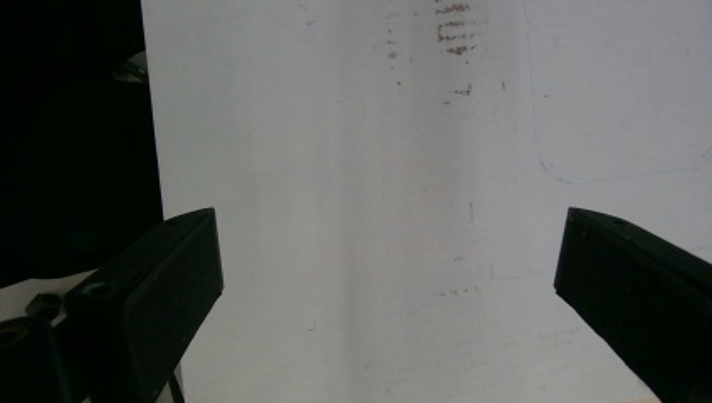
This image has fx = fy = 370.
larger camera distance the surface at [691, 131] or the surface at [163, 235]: The surface at [691, 131]
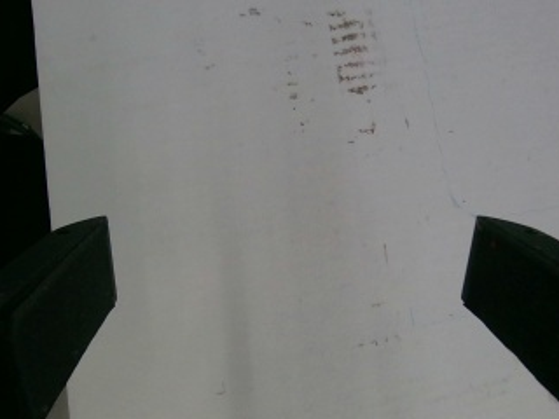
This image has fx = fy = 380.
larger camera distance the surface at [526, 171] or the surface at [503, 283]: The surface at [526, 171]
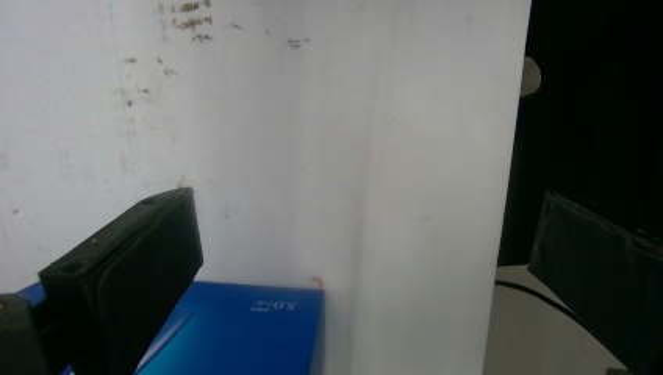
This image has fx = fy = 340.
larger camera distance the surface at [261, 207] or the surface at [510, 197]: The surface at [510, 197]
